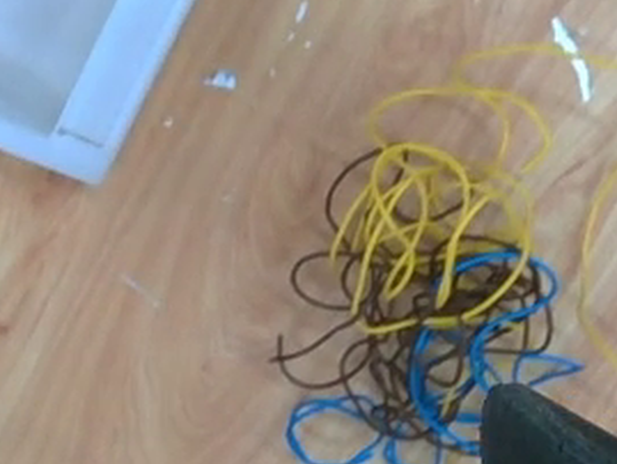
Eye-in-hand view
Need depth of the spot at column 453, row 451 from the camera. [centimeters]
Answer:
40.5
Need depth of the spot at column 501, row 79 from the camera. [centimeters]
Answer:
40.0
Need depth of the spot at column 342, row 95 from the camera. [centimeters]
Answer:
40.5
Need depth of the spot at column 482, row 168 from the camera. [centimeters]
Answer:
40.2
